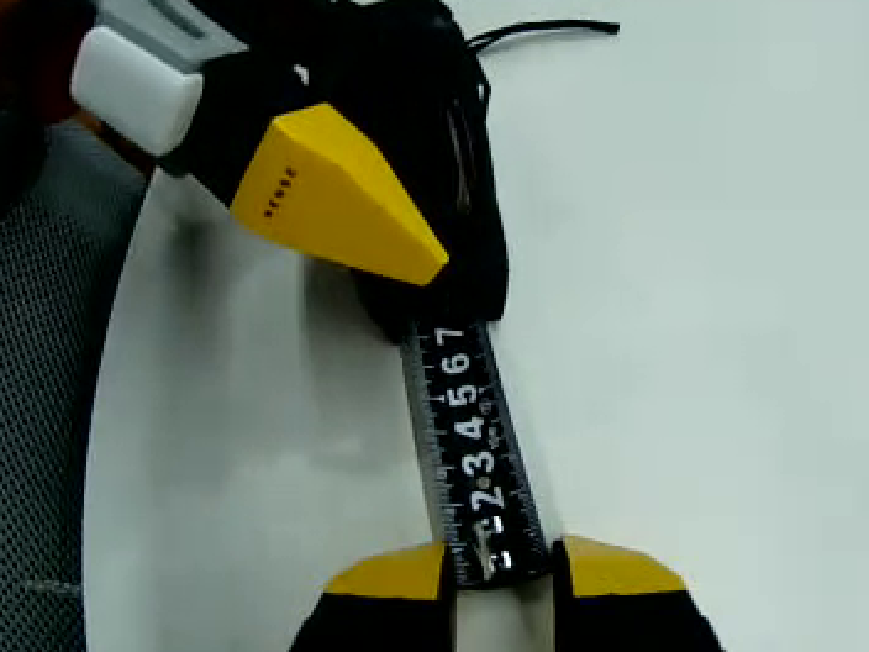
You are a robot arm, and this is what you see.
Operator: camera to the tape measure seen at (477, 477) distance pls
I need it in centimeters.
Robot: The tape measure seen at (477, 477) sits about 12.7 centimeters away.
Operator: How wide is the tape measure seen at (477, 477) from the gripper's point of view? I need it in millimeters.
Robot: Probably around 26 millimeters.
